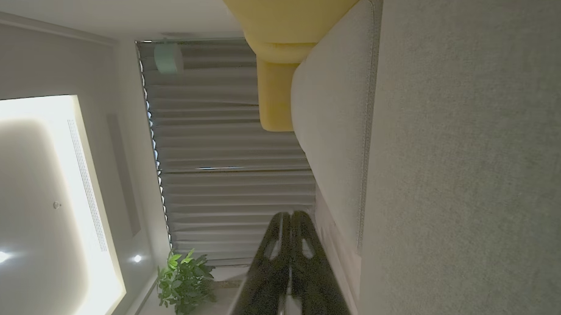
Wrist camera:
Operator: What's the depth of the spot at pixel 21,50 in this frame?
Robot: Approximately 2308 mm.
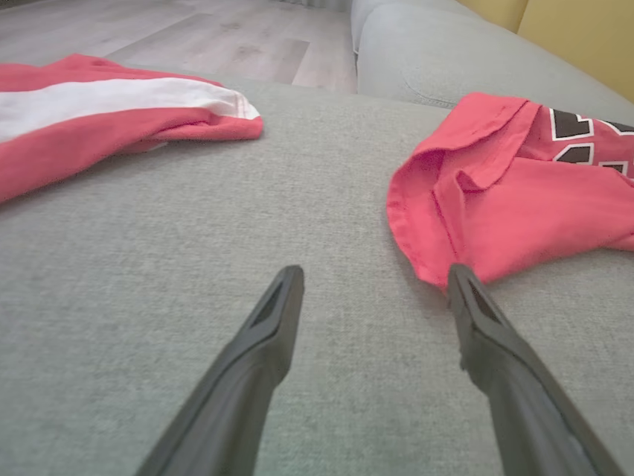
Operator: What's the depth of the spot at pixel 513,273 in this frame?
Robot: Approximately 178 mm.
